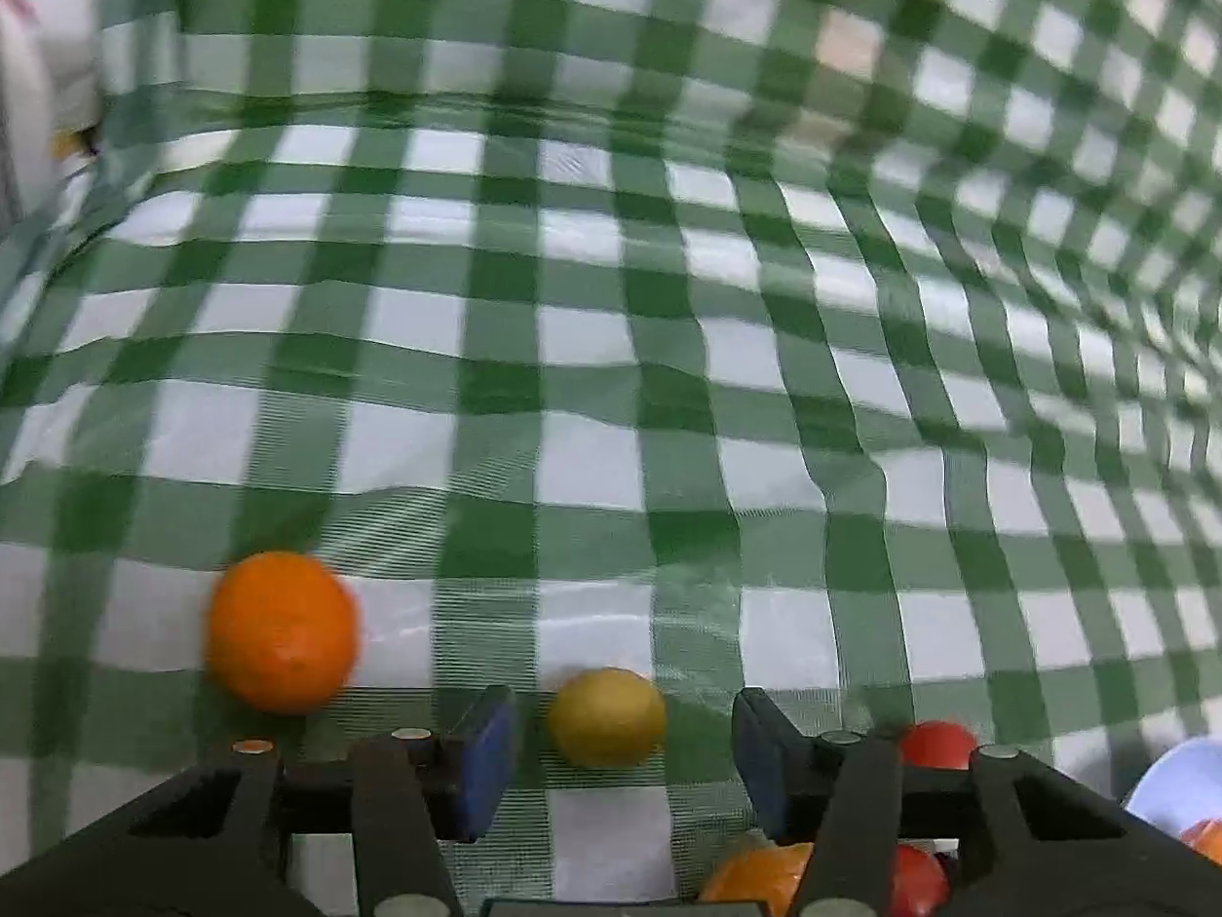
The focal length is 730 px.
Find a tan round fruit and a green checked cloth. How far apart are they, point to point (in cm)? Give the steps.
Tan round fruit: pixel (608, 714), depth ≈ 17.4 cm
Green checked cloth: pixel (868, 301), depth ≈ 31.8 cm
Difference across the image ≈ 19.3 cm
Depth difference = 31.8 - 17.4 = 14.4 cm
Total distance = sqrt(difference across the image^2 + depth difference^2) = sqrt(19.3^2 + 14.4^2) = 24.1 cm
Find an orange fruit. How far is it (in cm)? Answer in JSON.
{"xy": [284, 618], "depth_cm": 15.0}
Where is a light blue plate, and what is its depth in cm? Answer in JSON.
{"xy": [1203, 777], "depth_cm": 21.9}
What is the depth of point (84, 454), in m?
0.173
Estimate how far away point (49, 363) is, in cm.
18.8
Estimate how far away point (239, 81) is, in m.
0.258
